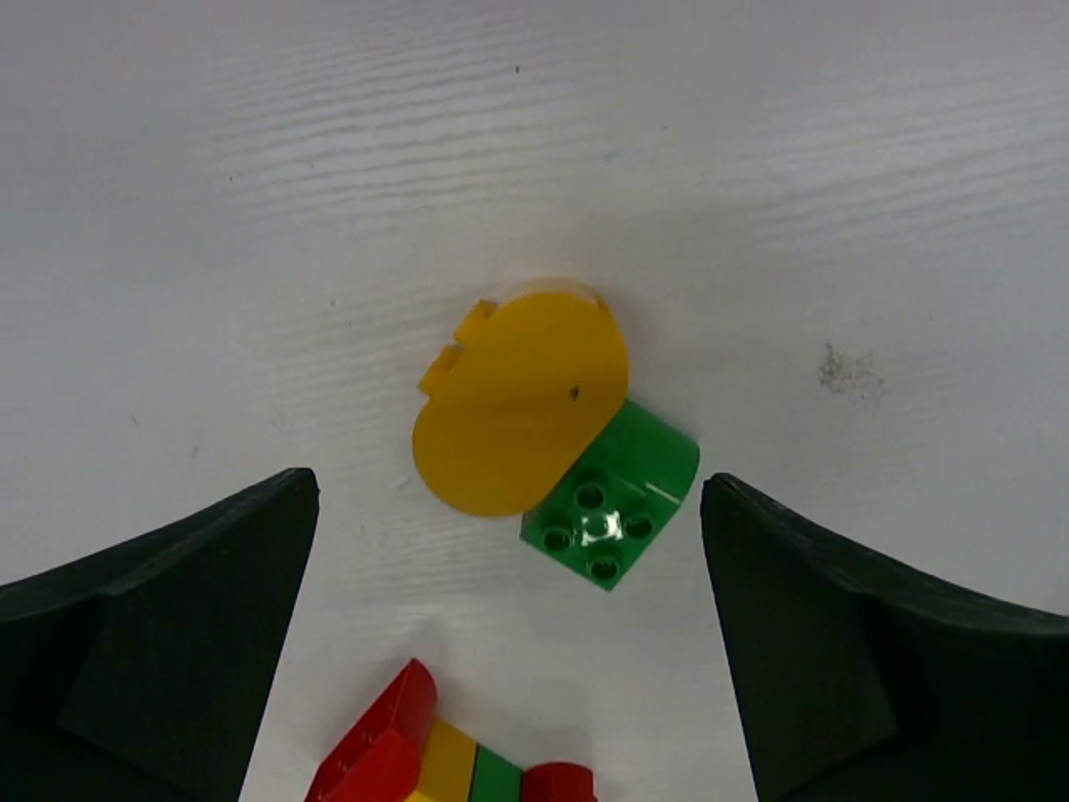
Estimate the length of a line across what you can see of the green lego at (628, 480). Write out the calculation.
True size ≈ 5.0 cm
Opposite edges: (559, 562), (672, 428)
Size in the image = √((672 - 559)² + (562 - 428)²) = 175 px
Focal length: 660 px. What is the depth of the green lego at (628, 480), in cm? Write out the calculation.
Depth = focal length · true size / size in the image = 660 · 5.0 / 175 = 18.9 cm
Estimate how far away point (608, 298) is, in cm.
18.0
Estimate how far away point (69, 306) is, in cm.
18.8
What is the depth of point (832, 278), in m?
0.175
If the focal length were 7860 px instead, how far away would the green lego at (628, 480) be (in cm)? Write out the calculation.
Depth = focal length · true size / size in the image = 7860 · 5.0 / 175 = 224.6 cm
